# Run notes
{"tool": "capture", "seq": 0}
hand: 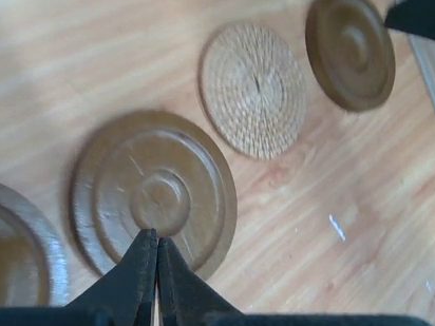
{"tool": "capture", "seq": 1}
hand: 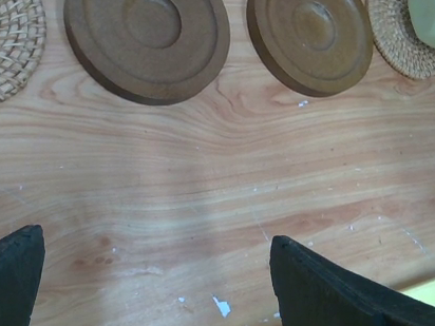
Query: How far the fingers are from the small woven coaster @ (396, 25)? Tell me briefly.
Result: Looks like 32.2 centimeters.
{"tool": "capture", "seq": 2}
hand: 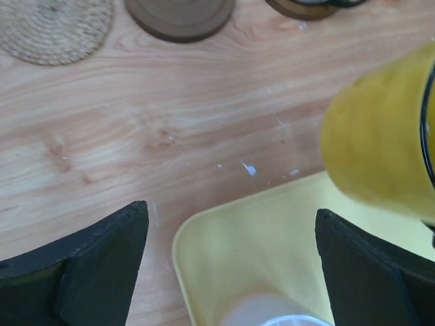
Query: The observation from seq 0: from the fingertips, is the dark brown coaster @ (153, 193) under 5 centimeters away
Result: nope
